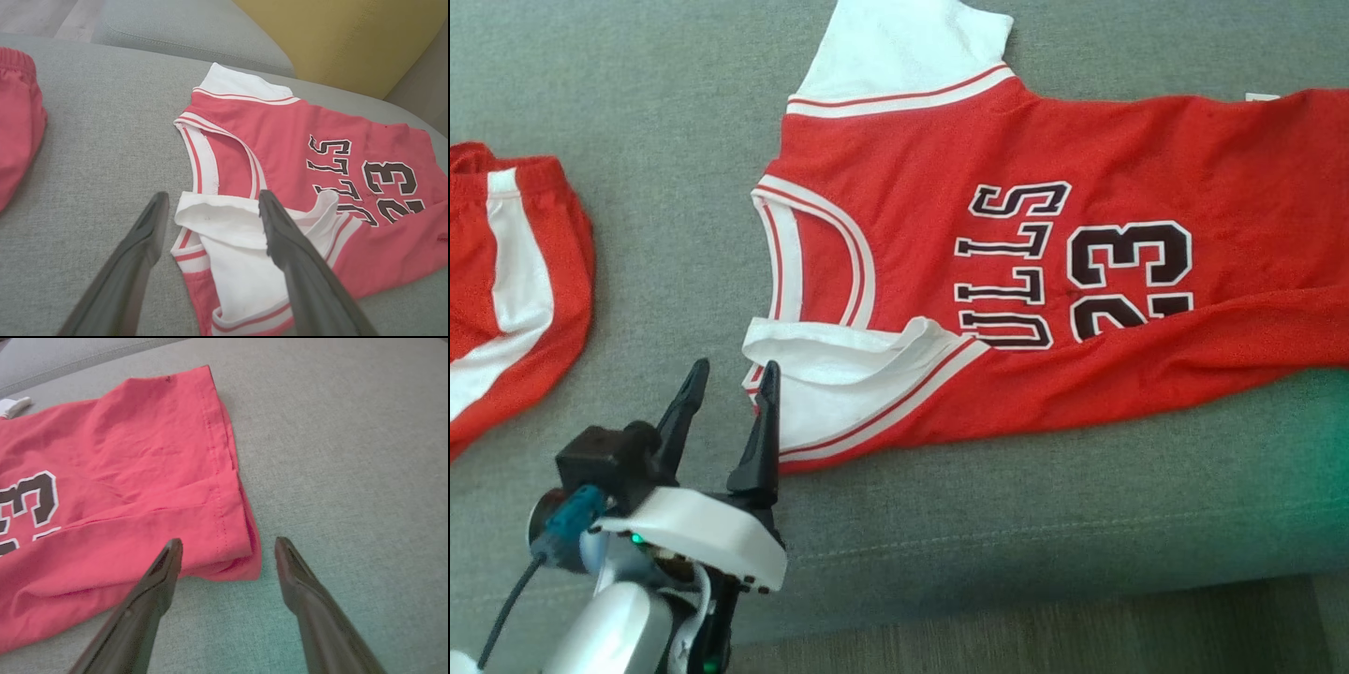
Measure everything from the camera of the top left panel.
Comparing how far the surface at (3, 116) and the yellow cushion seen at (343, 36) are from the camera, the farther is the yellow cushion seen at (343, 36).
Measured from the camera, the surface at (416, 83) is 654 mm away.
distance from the yellow cushion seen at (343, 36) to the surface at (20, 14) is roughly 1466 mm
Measured from the camera, the farther of the surface at (20, 14) and the surface at (214, 159) is the surface at (20, 14).
